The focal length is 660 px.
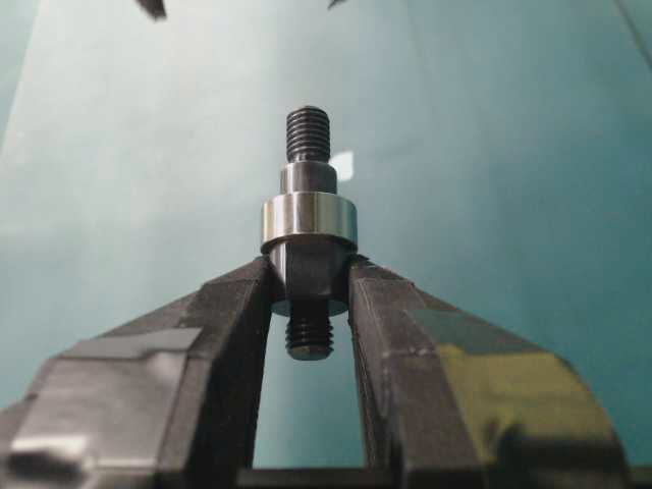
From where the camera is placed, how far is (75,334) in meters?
0.264

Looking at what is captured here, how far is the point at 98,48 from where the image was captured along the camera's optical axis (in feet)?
1.132

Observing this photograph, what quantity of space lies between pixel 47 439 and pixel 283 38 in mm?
296

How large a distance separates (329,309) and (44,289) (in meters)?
0.164

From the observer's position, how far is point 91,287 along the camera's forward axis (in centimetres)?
27.0

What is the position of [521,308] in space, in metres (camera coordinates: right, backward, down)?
(0.071, -0.235, 0.019)

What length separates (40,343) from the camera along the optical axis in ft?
0.866

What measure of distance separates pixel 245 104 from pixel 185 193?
0.055 m

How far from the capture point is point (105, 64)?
0.338m

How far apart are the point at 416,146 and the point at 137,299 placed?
0.426 ft

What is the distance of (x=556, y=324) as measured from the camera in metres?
0.231

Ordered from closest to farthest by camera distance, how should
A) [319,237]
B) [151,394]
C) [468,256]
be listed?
[151,394], [319,237], [468,256]

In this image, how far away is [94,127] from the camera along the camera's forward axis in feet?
1.038

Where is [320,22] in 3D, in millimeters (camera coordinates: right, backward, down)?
(-1, -333, -116)

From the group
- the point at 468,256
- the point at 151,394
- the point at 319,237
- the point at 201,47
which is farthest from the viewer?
the point at 201,47

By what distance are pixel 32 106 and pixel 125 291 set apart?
125mm

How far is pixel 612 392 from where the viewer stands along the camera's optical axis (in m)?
0.219

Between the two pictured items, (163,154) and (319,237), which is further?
(163,154)

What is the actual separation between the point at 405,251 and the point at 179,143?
0.398ft

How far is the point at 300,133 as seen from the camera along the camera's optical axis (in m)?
0.166

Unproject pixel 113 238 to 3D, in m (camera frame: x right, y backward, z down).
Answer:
(-0.088, -0.279, -0.006)

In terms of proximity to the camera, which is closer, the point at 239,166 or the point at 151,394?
the point at 151,394
